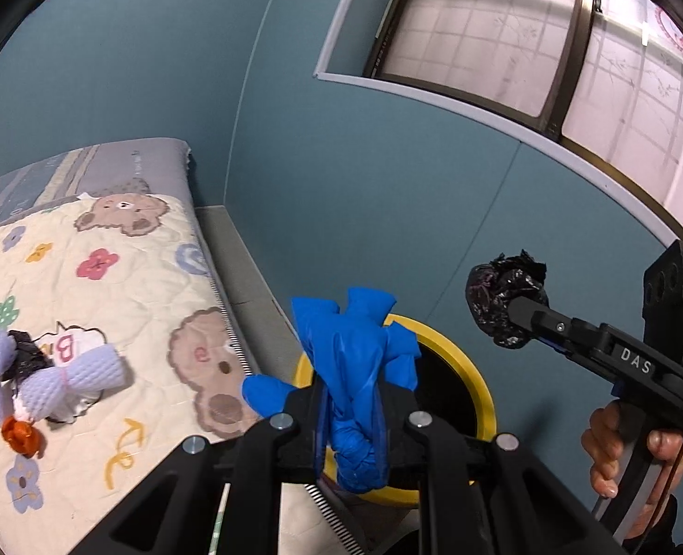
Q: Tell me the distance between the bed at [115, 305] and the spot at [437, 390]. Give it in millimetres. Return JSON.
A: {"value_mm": 503}
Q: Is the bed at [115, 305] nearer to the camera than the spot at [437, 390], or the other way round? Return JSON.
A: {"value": "bed at [115, 305]"}
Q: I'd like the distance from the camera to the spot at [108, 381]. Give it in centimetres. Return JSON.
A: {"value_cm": 21.3}
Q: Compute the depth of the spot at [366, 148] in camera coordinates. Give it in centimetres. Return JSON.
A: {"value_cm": 61.7}
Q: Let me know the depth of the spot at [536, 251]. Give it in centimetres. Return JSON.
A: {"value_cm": 35.4}
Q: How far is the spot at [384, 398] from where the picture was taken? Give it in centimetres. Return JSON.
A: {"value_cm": 8.7}
